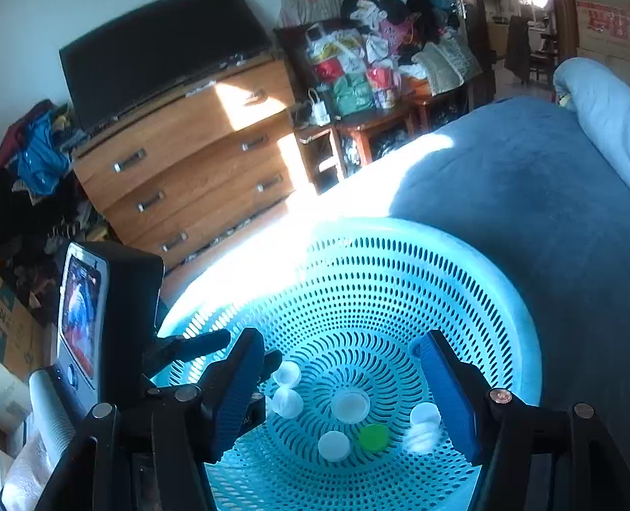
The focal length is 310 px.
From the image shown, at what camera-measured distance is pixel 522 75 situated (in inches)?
103.70

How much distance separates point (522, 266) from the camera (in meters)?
0.36

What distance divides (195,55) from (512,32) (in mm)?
3716

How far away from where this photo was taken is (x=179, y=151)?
84.1cm

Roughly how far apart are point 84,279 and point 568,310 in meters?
0.47

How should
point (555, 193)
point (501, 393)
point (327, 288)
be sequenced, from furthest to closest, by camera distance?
point (555, 193) > point (327, 288) > point (501, 393)

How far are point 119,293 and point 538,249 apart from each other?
1.633 feet

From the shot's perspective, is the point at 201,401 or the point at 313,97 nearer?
the point at 201,401

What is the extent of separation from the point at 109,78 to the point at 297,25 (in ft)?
3.04

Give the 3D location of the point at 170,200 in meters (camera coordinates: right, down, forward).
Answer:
(-0.497, -0.184, 0.951)

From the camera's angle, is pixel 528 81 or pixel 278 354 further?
pixel 528 81

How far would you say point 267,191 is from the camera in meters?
1.16

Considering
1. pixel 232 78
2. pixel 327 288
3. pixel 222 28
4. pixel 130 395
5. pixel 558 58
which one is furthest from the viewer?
pixel 558 58

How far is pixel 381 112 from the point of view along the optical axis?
4.200 feet

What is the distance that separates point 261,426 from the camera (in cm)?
28.6

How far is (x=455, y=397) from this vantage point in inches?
2.94

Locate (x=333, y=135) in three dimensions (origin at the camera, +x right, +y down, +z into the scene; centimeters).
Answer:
(7.8, -52.7, 127.4)

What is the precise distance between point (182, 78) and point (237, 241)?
2.239 feet

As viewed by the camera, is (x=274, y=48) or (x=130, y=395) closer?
(x=130, y=395)

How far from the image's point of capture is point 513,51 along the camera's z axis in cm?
251.3

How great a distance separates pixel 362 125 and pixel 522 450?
1.33m

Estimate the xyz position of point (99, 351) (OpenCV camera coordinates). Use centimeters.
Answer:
(-8.1, 3.5, 8.8)

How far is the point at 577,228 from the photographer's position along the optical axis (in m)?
0.38
